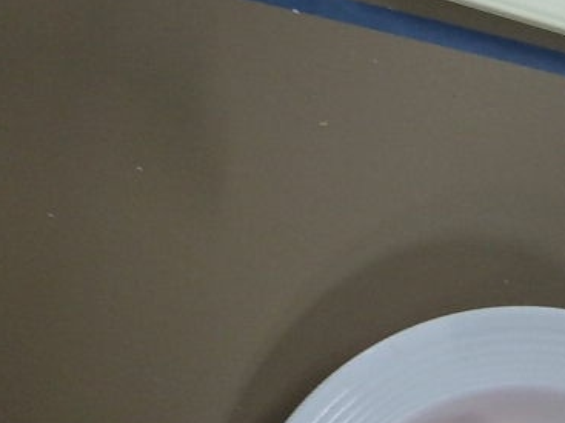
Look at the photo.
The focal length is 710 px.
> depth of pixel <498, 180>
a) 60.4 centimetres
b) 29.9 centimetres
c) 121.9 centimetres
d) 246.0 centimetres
b
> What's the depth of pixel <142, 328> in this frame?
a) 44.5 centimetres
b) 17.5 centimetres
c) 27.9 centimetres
c
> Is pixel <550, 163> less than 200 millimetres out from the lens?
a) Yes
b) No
b
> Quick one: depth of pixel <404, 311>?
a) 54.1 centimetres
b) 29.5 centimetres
b
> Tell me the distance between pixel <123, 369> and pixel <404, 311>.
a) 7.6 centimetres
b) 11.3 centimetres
b
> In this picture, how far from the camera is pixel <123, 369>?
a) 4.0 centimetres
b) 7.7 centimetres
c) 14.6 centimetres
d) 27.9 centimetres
d
